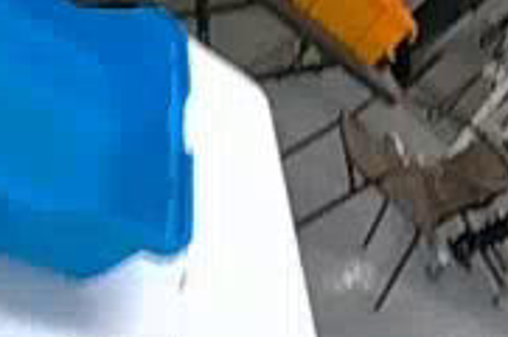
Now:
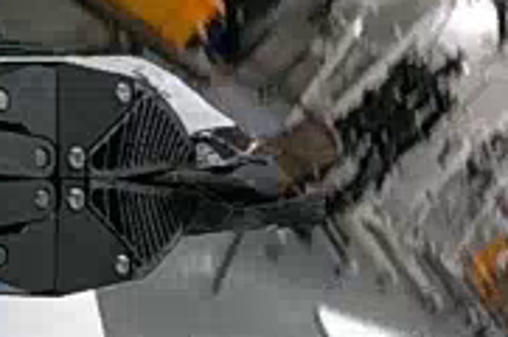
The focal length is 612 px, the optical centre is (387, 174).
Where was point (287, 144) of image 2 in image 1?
[459, 170]
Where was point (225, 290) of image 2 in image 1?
[388, 308]
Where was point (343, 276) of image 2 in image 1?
[501, 306]
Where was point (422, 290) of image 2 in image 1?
out of view
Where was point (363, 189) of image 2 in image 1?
out of view
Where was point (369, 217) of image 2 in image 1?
out of view
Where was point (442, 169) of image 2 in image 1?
out of view
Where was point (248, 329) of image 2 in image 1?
out of view
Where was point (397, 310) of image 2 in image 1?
out of view
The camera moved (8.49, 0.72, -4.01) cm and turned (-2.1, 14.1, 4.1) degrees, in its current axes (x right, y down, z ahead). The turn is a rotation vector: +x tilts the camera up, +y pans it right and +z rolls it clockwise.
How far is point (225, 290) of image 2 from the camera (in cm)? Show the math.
Match in image 1: (388, 308)
Lens distortion: small
Without the rotation = (388, 308) rotated by (2.1, -14.1, -4.1) degrees = (244, 293)
Disparity in x = 244 - 225 = 19 px
Pixels from centre = 244 - 387 = -143 px
Depth = (focal length * move right - pixels from centre * move ahead) / disparity = (612 * 8.49 - (-143) * (-4.01)) / 19 = (5195.88 - 573.43) / 19 = 4622.45 / 19 = 243.3 cm
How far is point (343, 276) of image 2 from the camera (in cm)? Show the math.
Match in image 1: (501, 306)
Lens distortion: small
Without the rotation = (501, 306) rotated by (2.1, -14.1, -4.1) degrees = (357, 278)
Disparity in x = 357 - 343 = 14 px
Pixels from centre = 357 - 387 = -30 px
Depth = (focal length * move right - pixels from centre * move ahead) / disparity = (612 * 8.49 - (-30) * (-4.01)) / 14 = (5195.88 - 120.3) / 14 = 5075.58 / 14 = 362.5 cm
